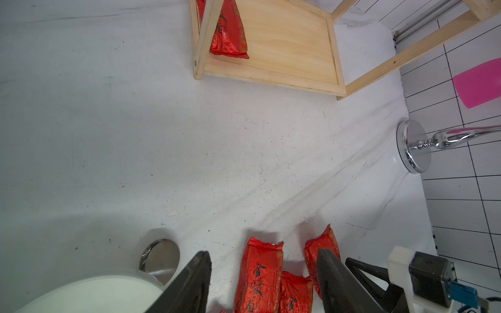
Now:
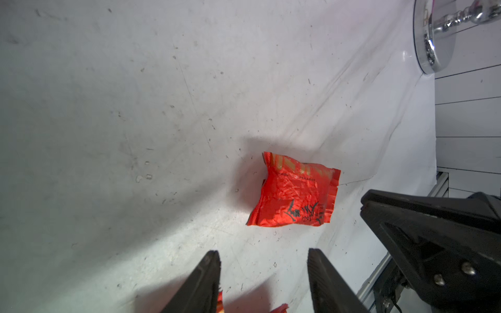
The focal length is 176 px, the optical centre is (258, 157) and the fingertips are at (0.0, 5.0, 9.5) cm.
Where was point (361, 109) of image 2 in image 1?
[362, 181]
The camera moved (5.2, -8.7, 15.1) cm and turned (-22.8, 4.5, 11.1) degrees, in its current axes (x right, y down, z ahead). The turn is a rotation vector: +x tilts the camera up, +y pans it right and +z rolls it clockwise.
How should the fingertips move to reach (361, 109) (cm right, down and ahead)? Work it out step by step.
In image 1: (362, 181)
Lens distortion: small, but non-square pixels can throw off triangulation
Depth ≈ 22.8 cm
Right of the camera ≈ 13.3 cm
Down from the camera ≈ -5.8 cm
Offset = (right, down, depth) − fingertips = (13.3, -5.8, 22.8) − (0.0, 5.0, 9.5) = (13.3, -10.8, 13.3) cm
If I closed now, would that point be between the fingertips? no
